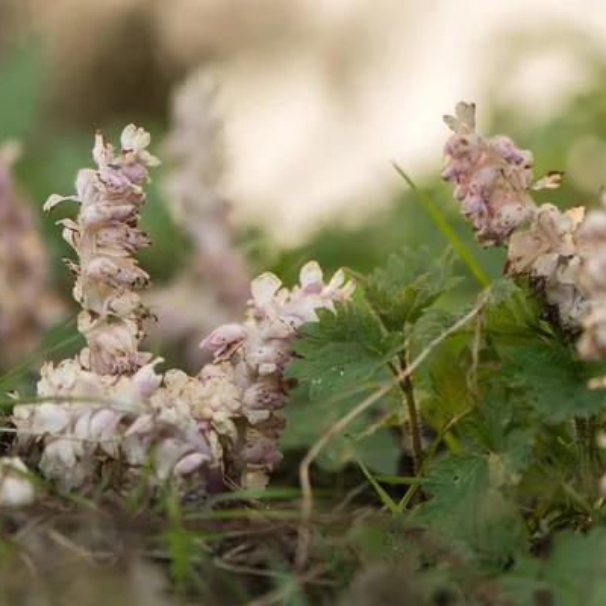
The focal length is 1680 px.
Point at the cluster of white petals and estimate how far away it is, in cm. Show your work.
Location: (129, 377)
Edge pixels: (99, 135), (196, 487)
Size in the image = √((196 − 99)² + (487 − 135)²) = 365 px
Physical size ≈ 15.5 cm
Depth = focal length × physical size / size in the image = 1680 × 15.5 / 365 = 71.3 cm
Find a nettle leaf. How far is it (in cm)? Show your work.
Location: (343, 350)
Edge pixels: (287, 374), (397, 332)
Size in the image = √((397 − 287)² + (374 − 332)²) = 118 px
Physical size ≈ 5.0 cm
Depth = focal length × physical size / size in the image = 1680 × 5.0 / 118 = 71.2 cm
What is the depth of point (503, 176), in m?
0.70
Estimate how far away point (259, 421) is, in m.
0.72
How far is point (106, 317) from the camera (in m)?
0.73
